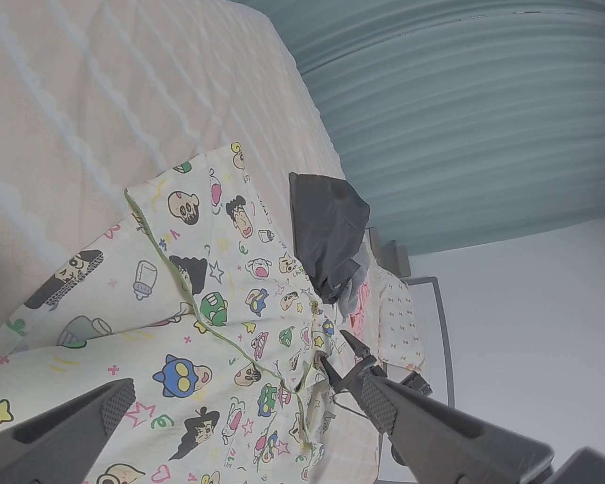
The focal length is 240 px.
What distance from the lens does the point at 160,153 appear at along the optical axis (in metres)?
0.234

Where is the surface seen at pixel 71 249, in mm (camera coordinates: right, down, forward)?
(-170, 2, 131)

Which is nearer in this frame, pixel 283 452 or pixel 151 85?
pixel 151 85

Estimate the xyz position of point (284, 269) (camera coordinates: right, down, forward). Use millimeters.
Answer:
(-31, 49, 440)

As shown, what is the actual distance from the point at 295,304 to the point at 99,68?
1.511ft

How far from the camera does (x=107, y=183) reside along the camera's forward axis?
0.169m

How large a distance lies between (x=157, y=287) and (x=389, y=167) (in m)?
1.753

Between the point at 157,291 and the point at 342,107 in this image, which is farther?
the point at 342,107

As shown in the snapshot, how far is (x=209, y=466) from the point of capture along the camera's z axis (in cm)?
18.8

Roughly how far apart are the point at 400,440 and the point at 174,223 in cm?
24.7

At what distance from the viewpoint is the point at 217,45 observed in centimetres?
41.3

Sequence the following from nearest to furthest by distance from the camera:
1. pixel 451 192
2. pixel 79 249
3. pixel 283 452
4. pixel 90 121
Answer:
pixel 79 249
pixel 90 121
pixel 283 452
pixel 451 192

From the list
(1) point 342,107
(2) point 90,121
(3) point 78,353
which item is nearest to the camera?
(3) point 78,353

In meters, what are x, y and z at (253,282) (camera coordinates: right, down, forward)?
(-0.070, 0.058, 0.339)

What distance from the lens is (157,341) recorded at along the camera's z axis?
0.176 metres

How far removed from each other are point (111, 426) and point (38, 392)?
0.110 metres

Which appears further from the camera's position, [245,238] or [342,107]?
[342,107]

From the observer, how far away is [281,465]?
30.0cm

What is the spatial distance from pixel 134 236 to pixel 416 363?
1700mm

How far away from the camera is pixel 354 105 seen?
1.414m

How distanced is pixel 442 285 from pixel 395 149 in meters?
1.096

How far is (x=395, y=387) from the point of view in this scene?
79mm

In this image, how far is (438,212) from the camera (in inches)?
74.19
